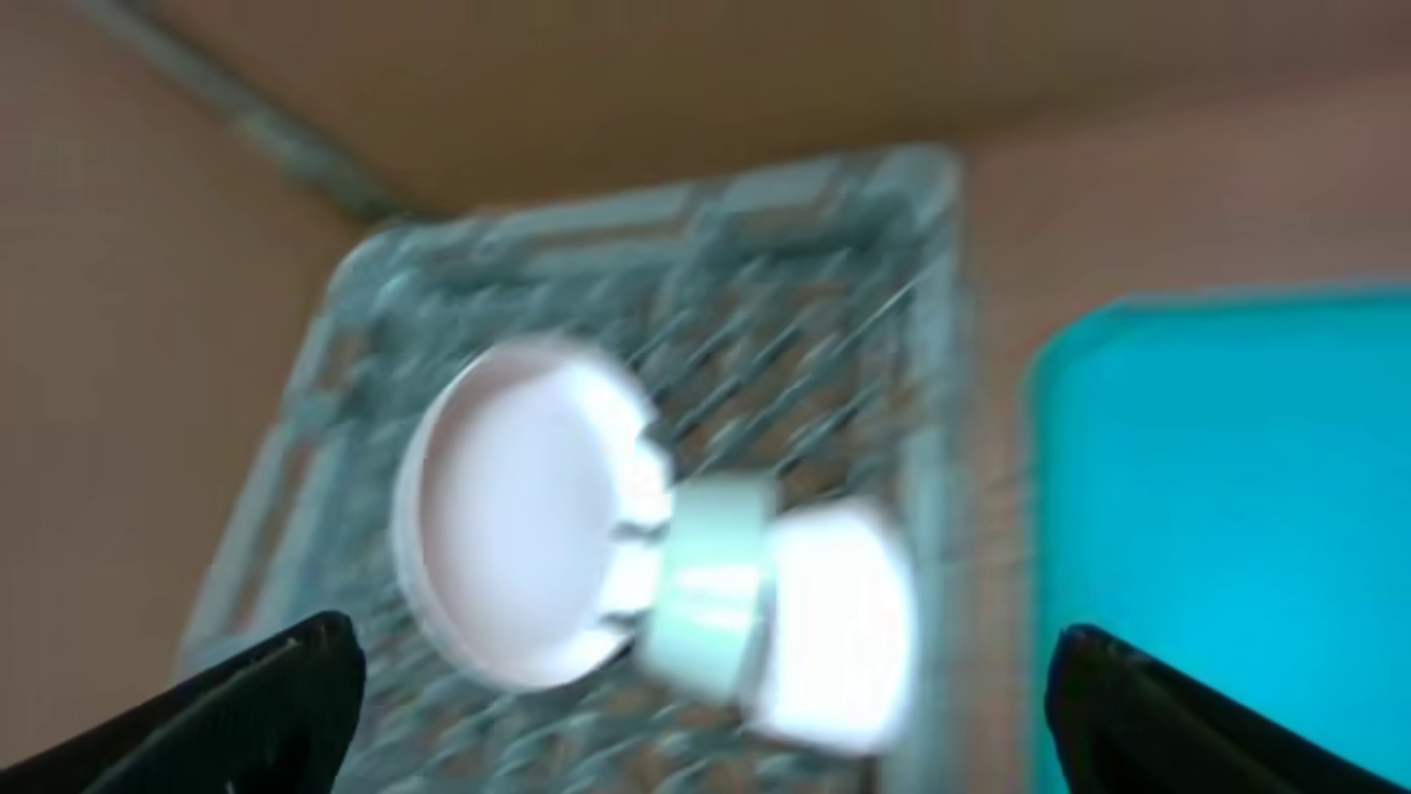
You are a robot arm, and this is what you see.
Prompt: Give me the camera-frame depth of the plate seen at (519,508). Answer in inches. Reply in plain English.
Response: The plate seen at (519,508) lies at roughly 16.1 in from the camera.

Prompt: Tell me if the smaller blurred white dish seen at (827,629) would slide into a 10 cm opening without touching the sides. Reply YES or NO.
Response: YES.

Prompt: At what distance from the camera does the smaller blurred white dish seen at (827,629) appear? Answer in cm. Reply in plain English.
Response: The camera sees the smaller blurred white dish seen at (827,629) at a depth of 30.4 cm.

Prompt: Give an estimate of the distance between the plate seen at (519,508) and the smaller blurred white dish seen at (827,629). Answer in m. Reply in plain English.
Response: The vector from the plate seen at (519,508) to the smaller blurred white dish seen at (827,629) has a length of 0.193 m.

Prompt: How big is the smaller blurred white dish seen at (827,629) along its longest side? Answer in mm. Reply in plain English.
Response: The physical length of the smaller blurred white dish seen at (827,629) comes to roughly 113 mm.

